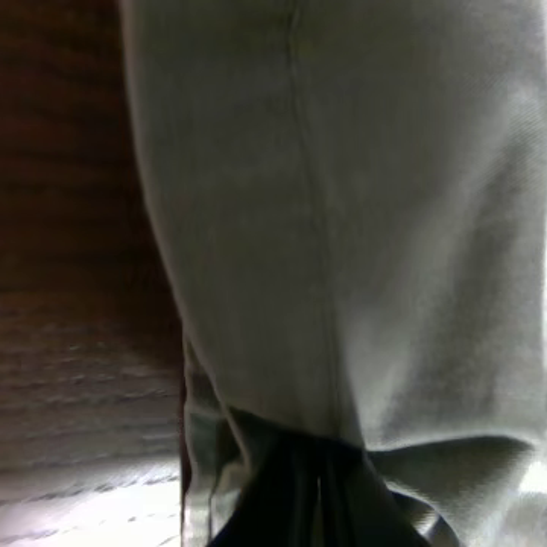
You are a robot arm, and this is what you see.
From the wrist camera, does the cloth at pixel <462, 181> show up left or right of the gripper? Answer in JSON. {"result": "right"}
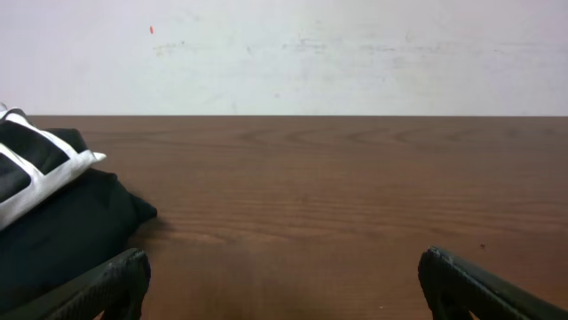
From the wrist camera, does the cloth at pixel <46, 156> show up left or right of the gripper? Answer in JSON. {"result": "left"}
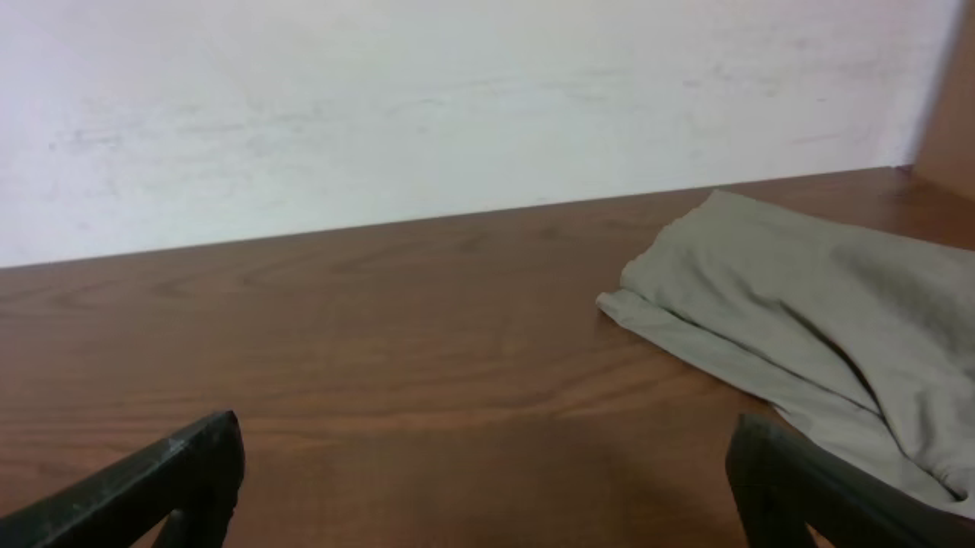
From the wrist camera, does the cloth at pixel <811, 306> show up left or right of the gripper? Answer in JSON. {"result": "right"}
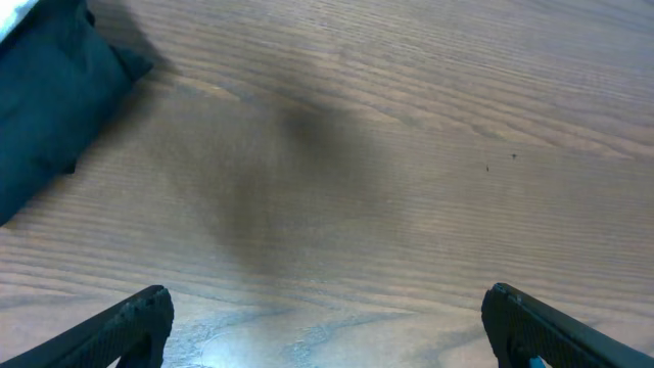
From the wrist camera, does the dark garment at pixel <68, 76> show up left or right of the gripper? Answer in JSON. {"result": "left"}
